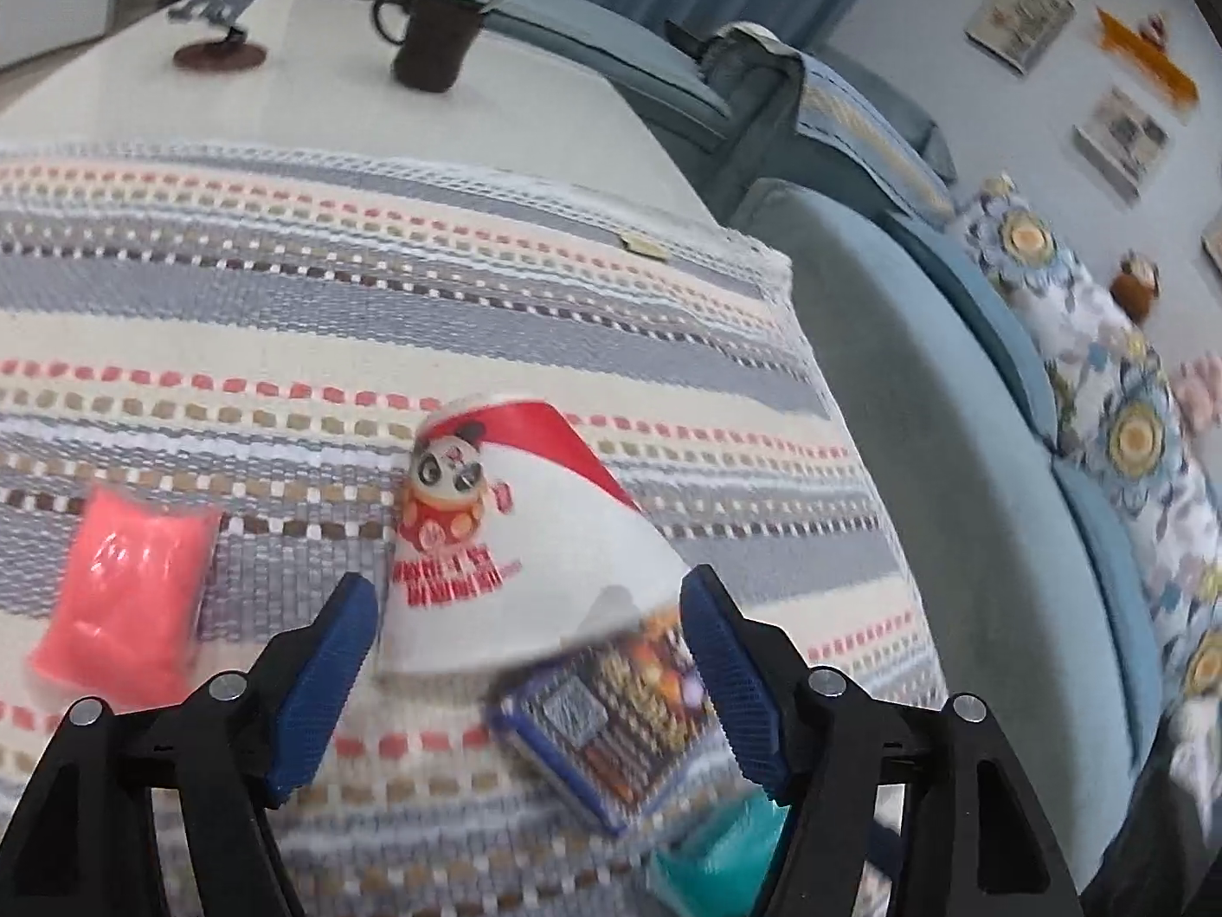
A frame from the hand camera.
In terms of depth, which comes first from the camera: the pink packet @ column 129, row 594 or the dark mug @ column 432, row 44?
the pink packet
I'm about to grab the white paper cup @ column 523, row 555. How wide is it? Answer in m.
0.086 m
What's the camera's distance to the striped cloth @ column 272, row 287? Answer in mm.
208 mm
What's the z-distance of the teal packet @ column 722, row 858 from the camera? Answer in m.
0.122 m
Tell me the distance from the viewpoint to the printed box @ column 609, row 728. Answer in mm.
145 mm
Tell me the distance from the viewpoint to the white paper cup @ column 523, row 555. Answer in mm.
142 mm
